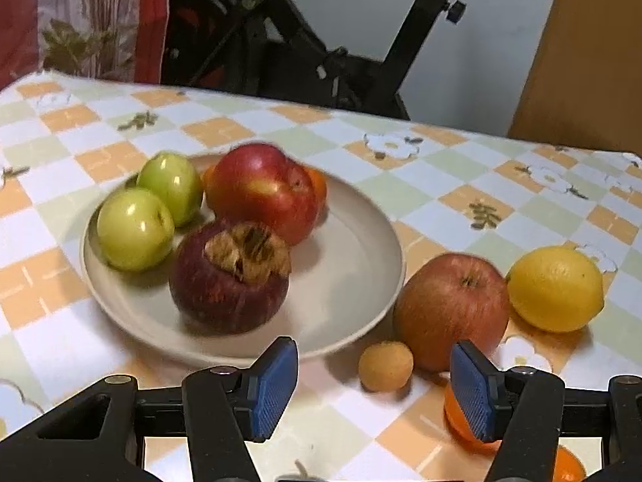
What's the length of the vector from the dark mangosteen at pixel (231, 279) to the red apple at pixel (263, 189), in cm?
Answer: Around 6.8 centimetres
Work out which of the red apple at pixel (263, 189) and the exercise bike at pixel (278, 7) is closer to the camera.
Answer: The red apple
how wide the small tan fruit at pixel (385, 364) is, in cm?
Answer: Around 2.7 centimetres
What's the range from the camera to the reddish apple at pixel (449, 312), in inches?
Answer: Around 9.0 inches
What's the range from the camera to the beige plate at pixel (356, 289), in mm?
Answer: Around 287 millimetres
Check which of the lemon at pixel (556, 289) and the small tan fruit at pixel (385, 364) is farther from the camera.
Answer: The lemon
